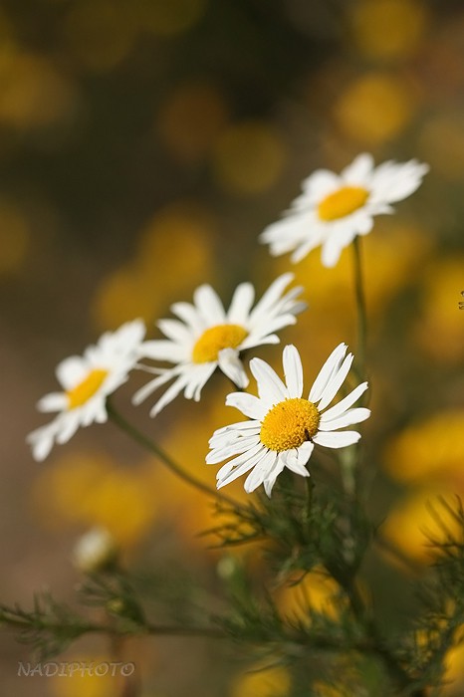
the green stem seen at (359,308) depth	281 mm
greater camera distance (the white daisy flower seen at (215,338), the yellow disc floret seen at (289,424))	The white daisy flower
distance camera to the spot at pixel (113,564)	310 mm
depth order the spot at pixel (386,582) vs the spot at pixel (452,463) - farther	The spot at pixel (386,582)
